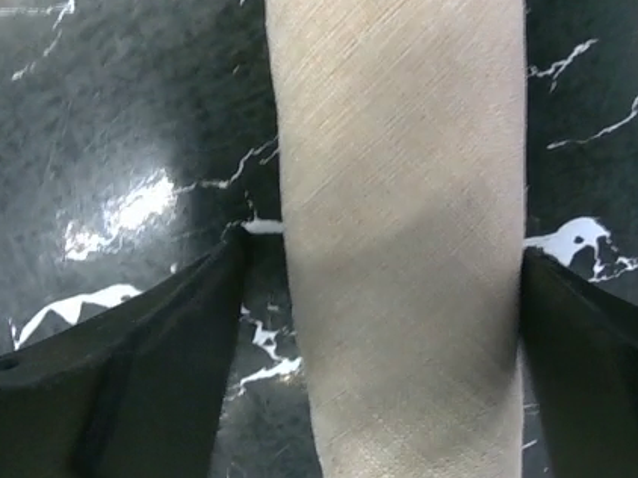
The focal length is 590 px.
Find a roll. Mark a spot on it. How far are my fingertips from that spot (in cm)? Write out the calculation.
Where the fingertips would meet: pixel (375, 260), depth: about 14.9 cm
Roll: pixel (392, 117), depth: about 11.5 cm
Ahead = object depth - fingertip depth = 11.5 - 14.9 = -3.4 cm
Right of the fingertips: about 0.4 cm
Down from the fingertips: about -3.2 cm
Straight-line distance = sqrt(ahead^2 + right^2 + down^2) = sqrt((-3.4)^2 + 0.4^2 + (-3.2)^2) = 4.7 cm
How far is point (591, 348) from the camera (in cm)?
9.6
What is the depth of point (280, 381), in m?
0.165
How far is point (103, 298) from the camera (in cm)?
15.2
